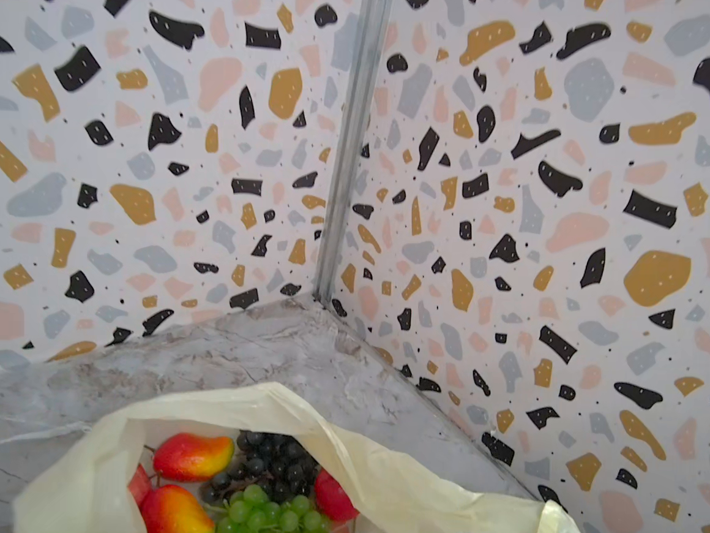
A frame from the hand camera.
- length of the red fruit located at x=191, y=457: 0.081 metres
